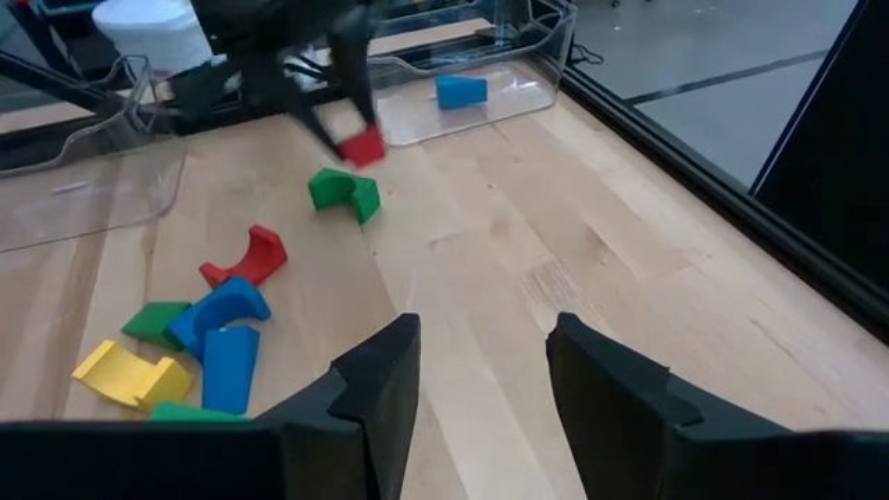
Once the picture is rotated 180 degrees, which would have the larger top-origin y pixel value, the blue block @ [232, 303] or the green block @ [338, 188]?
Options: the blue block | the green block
the green block
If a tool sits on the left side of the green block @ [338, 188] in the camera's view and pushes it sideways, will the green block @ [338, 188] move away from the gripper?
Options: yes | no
no
